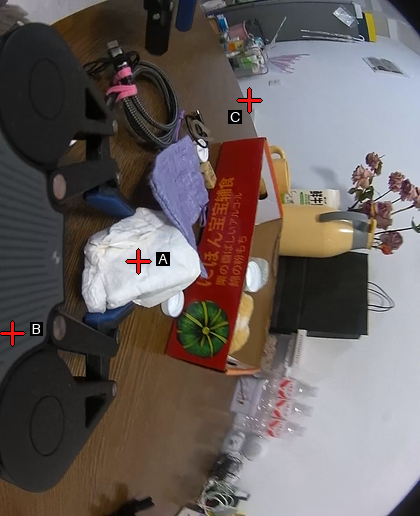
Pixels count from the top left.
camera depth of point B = 0.039m.
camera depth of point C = 1.268m.
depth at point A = 0.124m.
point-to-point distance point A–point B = 0.087m.
